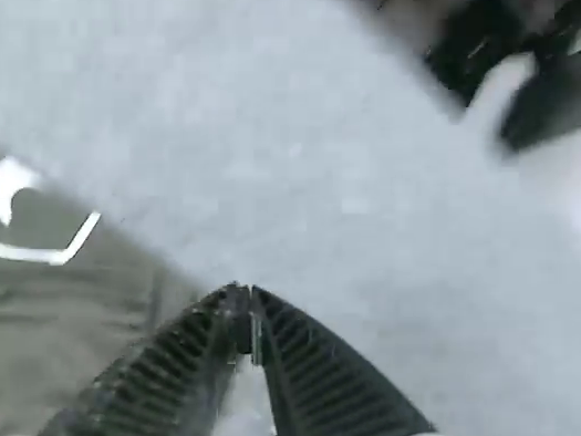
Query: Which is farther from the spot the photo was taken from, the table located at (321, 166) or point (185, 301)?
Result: the table located at (321, 166)
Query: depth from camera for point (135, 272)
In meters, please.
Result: 0.245 m
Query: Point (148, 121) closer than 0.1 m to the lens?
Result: no
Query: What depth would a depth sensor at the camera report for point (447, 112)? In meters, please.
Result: 0.345 m
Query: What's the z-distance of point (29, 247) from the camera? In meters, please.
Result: 0.252 m
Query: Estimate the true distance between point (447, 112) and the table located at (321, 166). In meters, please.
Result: 0.102 m
